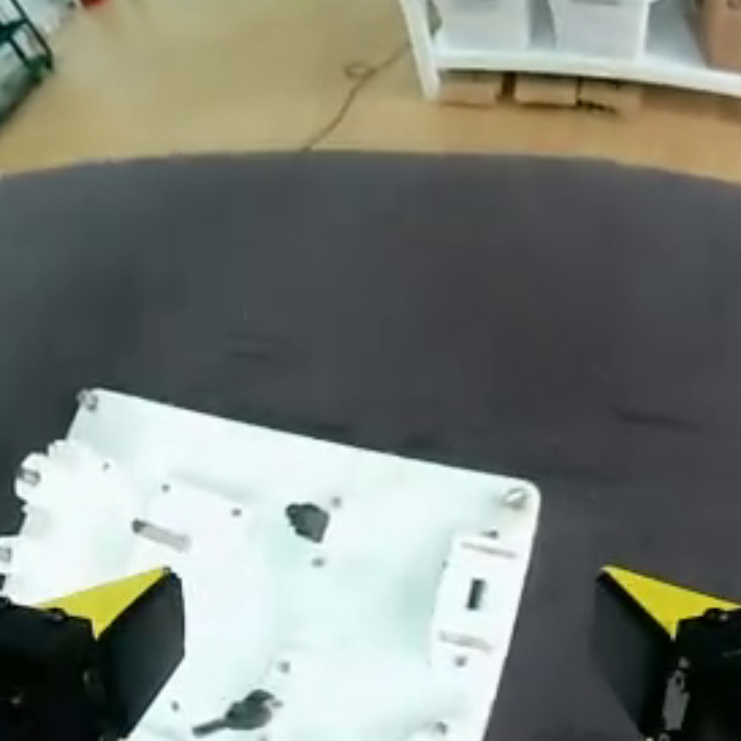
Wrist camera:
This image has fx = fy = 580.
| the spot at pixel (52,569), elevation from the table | 1.7 centimeters |
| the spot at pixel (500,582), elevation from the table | 2.9 centimeters |
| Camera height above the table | 27.3 centimeters |
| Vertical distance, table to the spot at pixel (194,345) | 0.0 centimeters |
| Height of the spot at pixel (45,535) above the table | 2.1 centimeters |
